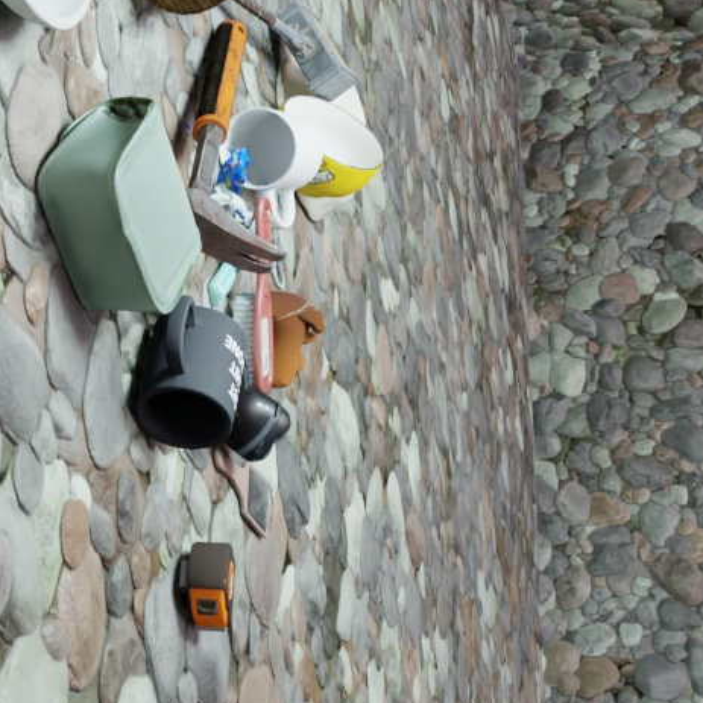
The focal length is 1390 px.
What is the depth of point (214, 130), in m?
1.141
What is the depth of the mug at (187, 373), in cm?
100.2
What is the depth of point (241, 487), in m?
1.180
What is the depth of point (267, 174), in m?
1.243
